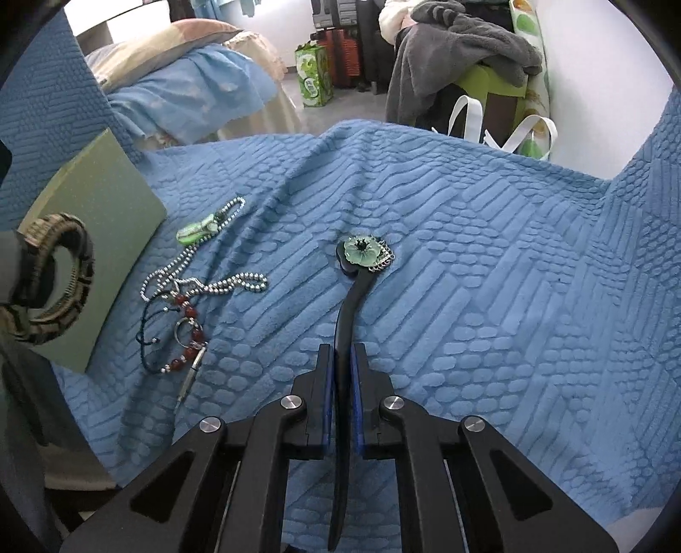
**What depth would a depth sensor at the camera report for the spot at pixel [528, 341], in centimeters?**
Roughly 12.5 centimetres.

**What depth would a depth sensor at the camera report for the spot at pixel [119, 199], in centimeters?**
Roughly 15.3 centimetres.

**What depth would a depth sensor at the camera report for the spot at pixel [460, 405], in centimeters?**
Roughly 11.4 centimetres.

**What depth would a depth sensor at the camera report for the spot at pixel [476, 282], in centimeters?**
Roughly 14.7 centimetres.

